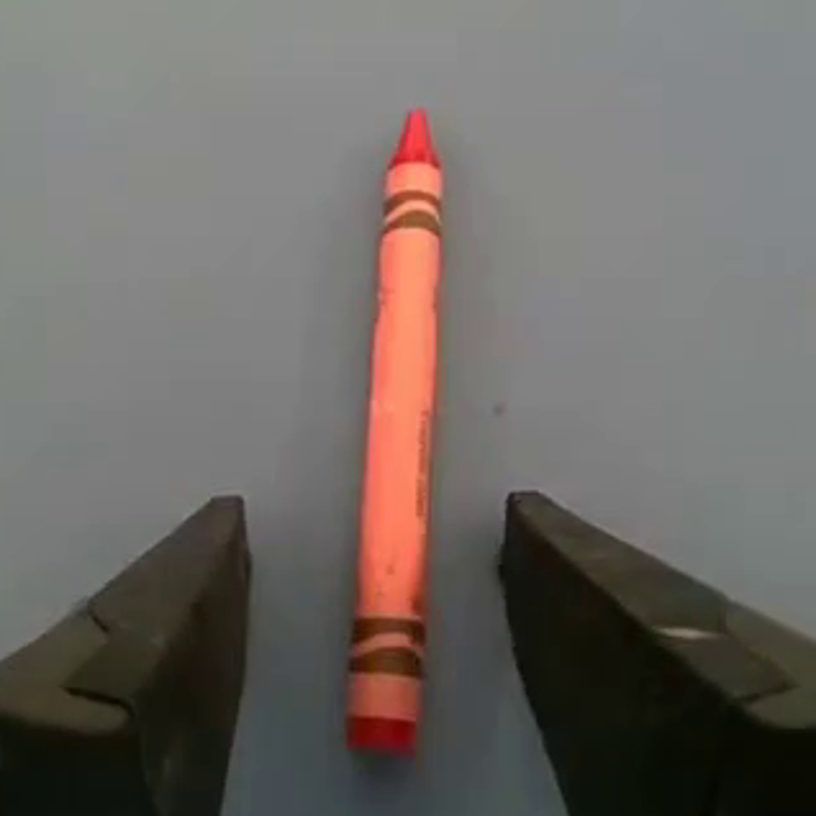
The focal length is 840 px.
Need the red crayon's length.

About 82 millimetres.

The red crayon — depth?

About 93 millimetres.

